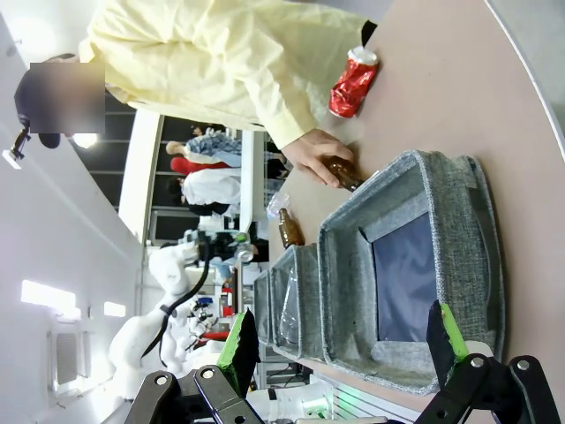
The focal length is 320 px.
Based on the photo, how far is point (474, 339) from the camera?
220 millimetres

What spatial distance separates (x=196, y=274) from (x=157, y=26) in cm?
77.8

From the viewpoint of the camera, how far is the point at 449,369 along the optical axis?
90 mm

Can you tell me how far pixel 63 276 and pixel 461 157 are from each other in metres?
3.574

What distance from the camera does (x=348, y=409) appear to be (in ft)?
2.630

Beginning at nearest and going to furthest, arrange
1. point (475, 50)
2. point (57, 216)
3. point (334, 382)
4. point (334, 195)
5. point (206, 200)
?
point (475, 50) < point (334, 195) < point (334, 382) < point (57, 216) < point (206, 200)

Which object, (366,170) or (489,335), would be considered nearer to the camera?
(489,335)

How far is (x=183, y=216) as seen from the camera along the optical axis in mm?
5750

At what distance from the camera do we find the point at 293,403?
940 millimetres

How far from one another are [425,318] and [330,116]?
1.605 ft

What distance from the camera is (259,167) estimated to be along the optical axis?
7.393ft

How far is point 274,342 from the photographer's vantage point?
2.553 feet

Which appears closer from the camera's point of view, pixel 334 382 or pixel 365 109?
pixel 365 109

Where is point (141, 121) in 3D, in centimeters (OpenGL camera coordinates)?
(-221.4, 163.2, -476.0)

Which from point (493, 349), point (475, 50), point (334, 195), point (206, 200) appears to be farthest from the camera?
point (206, 200)

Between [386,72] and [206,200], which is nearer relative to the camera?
[386,72]

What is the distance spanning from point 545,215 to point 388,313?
27.2cm

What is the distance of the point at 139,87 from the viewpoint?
0.704 meters

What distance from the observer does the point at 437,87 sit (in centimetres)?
33.5

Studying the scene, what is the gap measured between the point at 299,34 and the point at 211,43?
19.1cm

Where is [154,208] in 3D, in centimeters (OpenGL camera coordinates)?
(-225.2, 25.2, -557.3)

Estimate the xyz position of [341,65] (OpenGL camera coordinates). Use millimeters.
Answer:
(142, 351, -658)

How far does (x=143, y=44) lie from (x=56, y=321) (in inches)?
120.68
